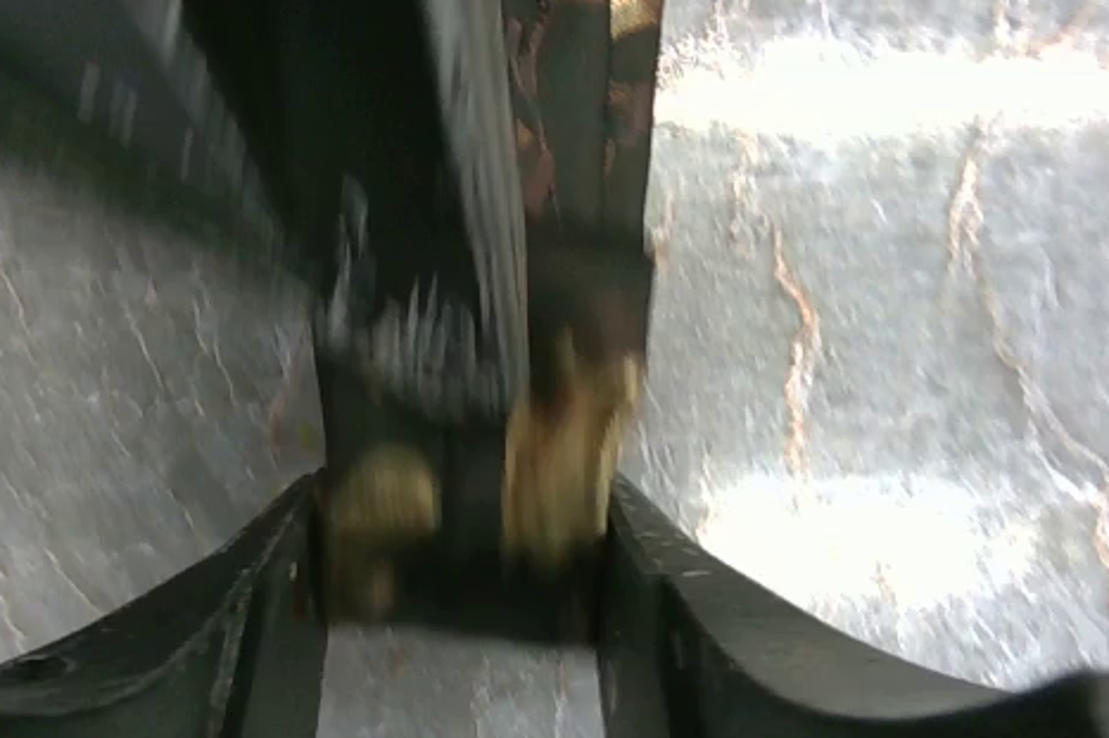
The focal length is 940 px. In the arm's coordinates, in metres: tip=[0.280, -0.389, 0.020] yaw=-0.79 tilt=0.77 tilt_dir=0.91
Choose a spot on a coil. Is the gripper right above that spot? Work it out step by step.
Coil: pixel (533, 468)
Where the gripper would land: (464, 494)
Offset right in the picture ≈ 0.012 m
Offset up in the picture ≈ 0.009 m
Picture right, in the arm's axes = (cos(yaw), sin(yaw)) = (cos(-0.79), sin(-0.79)) = (0.704, -0.710)
Picture up, in the arm's axes = (-sin(yaw), cos(yaw)) = (0.710, 0.704)
Move = offset right × picture right + offset up × picture up = 0.012 × (0.704, -0.710) + 0.009 × (0.710, 0.704) = (0.015, -0.002) m
New position = tip + move = (0.280, -0.389) + (0.015, -0.002) = (0.295, -0.391) m
Length of the move = √(0.015² + (-0.002)²) = 0.015 m
Lined up (within 0.02 m)? 0.015 < 0.02, so yes
